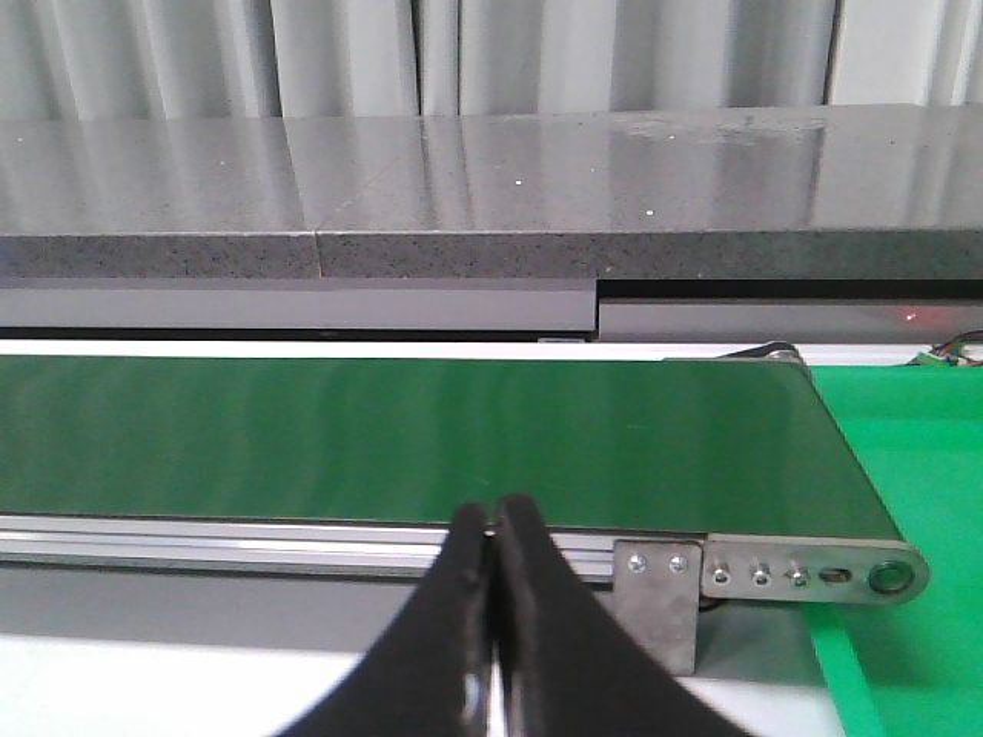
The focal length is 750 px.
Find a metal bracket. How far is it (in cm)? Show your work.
Location: (656, 575)
Edge pixels: (615, 605), (698, 608)
Size in pixels = sqrt((698 - 615)**2 + (608 - 605)**2) = 83 px
Real size ~ 3.2 cm
Distance from the camera = focal length * real size / size in pixels = 750 * 3.2 / 83 = 28.9 cm
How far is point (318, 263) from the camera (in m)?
0.61
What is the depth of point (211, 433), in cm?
37.3
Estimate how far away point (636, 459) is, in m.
0.33
